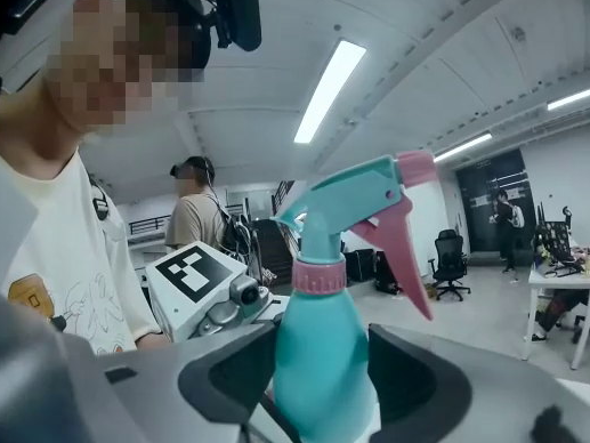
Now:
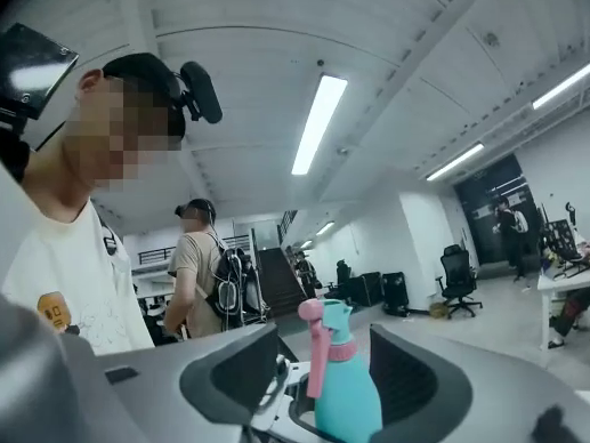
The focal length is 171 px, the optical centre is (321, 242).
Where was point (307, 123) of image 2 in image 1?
[317, 89]
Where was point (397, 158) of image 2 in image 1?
[403, 135]
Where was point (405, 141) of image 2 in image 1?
[414, 119]
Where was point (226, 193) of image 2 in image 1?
[222, 160]
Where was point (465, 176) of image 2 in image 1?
[468, 163]
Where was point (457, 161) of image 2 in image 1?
[462, 147]
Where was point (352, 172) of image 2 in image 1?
[355, 146]
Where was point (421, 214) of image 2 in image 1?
[420, 195]
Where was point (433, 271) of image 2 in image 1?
[426, 252]
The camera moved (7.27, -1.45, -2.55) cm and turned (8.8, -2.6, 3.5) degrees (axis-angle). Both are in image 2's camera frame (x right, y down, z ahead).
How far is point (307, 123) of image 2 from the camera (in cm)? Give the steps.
In image 1: (317, 89)
Lens distortion: too large to triangulate
Estimated depth ≈ 129.4 cm
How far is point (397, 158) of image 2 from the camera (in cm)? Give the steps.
In image 1: (403, 135)
Lens distortion: too large to triangulate
Estimated depth ≈ 282.7 cm
